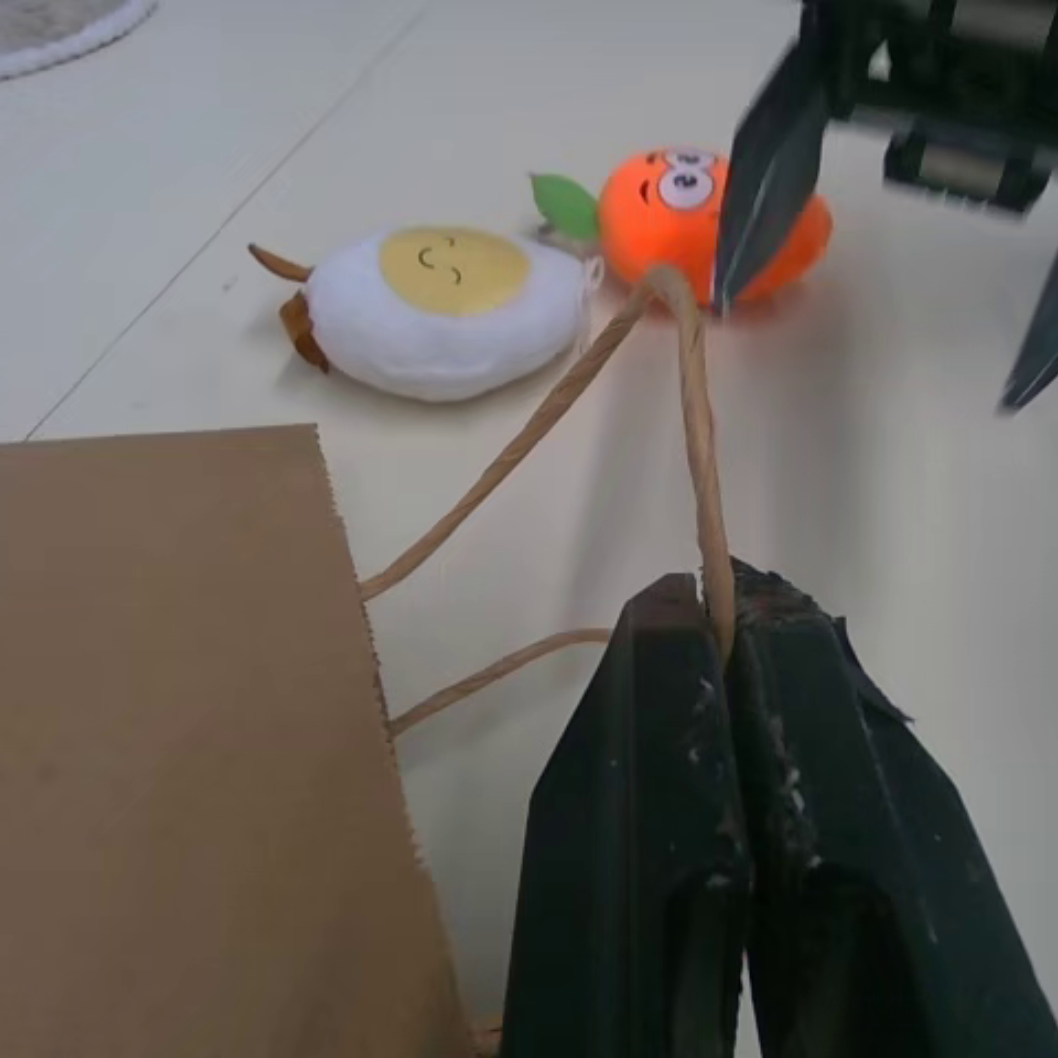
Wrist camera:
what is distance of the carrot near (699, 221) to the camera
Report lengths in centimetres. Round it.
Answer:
32
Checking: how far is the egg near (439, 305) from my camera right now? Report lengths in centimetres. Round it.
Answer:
27
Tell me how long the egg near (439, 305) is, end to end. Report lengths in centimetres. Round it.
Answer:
10
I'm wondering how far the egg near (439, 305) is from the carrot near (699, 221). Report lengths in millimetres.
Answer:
103
